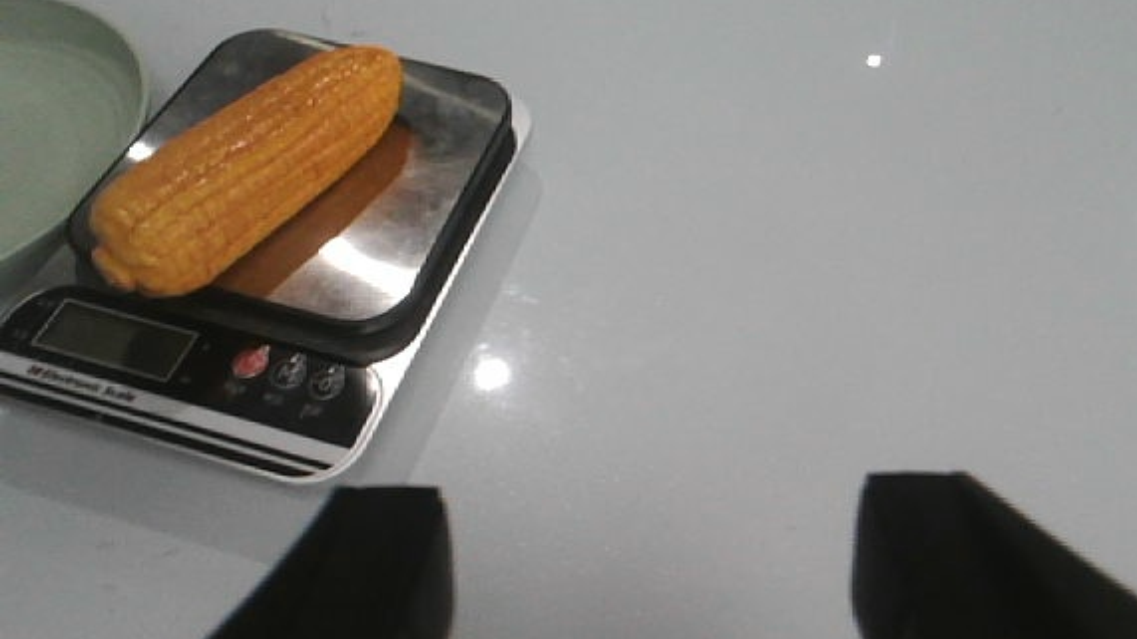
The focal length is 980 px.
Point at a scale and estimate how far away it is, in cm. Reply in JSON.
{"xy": [267, 371], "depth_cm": 34.6}
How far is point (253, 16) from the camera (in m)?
0.505
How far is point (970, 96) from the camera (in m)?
0.486
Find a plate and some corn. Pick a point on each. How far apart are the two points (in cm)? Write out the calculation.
Plate: pixel (72, 82), depth ≈ 45.9 cm
Corn: pixel (227, 182), depth ≈ 33.6 cm
Offset across the image ≈ 13.5 cm
Depth offset = 45.9 - 33.6 = 12.3 cm
Total distance = √(offset across the image² + depth offset²) = √(13.5² + 12.3²) = 18.3 cm
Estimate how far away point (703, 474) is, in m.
0.353
